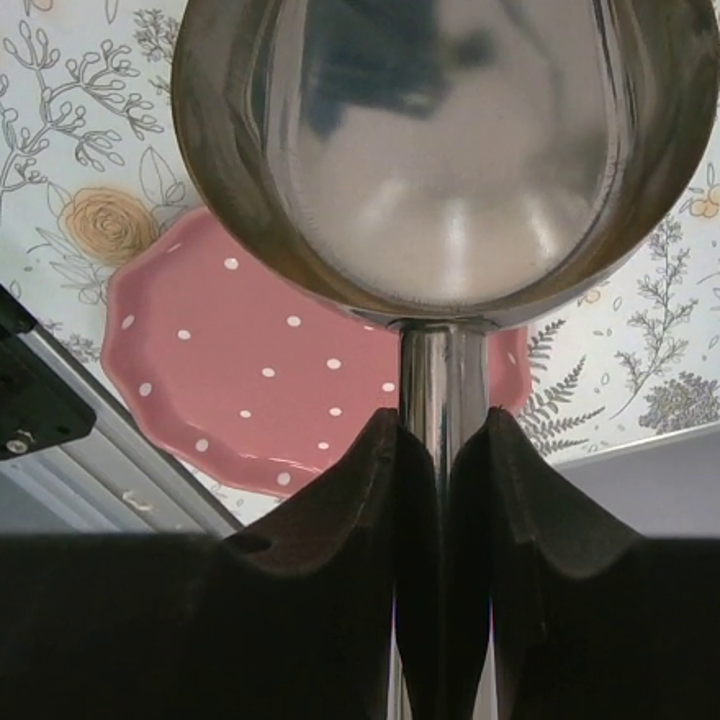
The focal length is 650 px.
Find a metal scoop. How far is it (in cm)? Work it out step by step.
Pixel: (444, 130)
Edges: (221, 220), (658, 220)
Apparent size = 658 - 221 = 437 px
Actual size ≈ 8.3 cm
Depth = focal length · actual size / apparent size = 650 · 8.3 / 437 = 12.3 cm
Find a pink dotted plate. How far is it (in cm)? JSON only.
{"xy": [247, 378], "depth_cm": 32.0}
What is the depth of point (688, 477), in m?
0.406
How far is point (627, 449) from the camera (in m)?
0.389
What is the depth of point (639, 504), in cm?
40.6
